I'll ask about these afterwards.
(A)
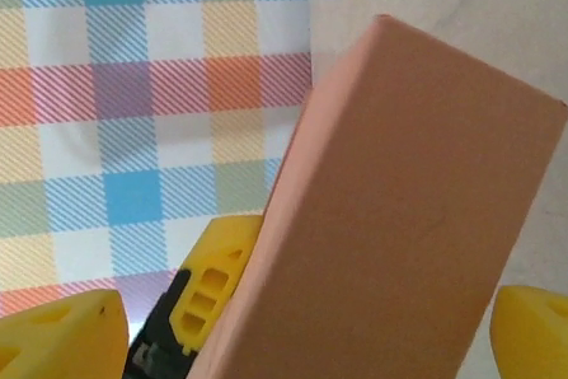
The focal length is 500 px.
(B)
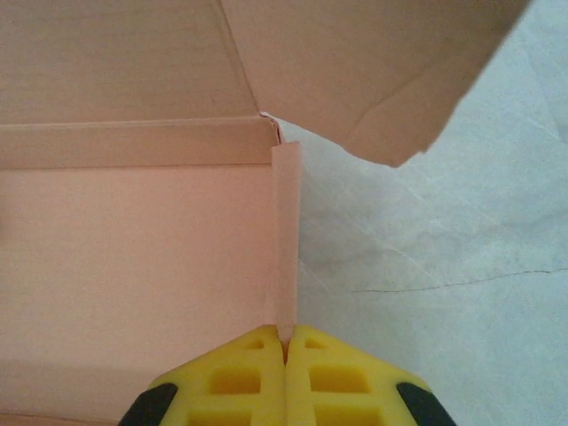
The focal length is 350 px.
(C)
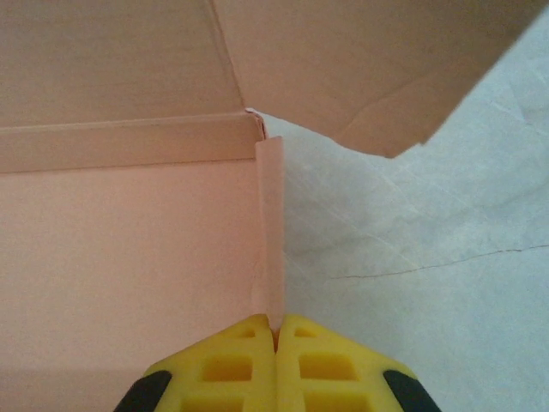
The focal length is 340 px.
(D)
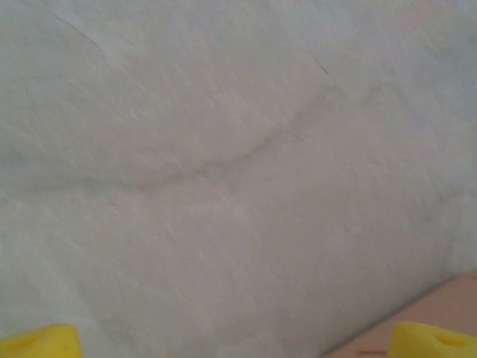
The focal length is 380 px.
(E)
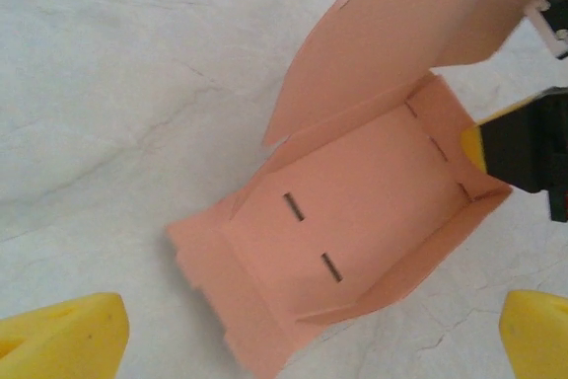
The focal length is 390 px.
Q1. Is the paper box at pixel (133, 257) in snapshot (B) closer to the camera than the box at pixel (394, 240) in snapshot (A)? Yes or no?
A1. No.

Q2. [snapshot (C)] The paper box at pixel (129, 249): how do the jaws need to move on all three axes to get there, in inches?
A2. Left 2 inches, up 0 inches, forward 1 inch.

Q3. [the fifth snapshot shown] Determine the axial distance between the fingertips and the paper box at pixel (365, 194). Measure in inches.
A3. About 7 inches.

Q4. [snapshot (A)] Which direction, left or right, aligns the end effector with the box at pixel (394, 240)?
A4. Right.

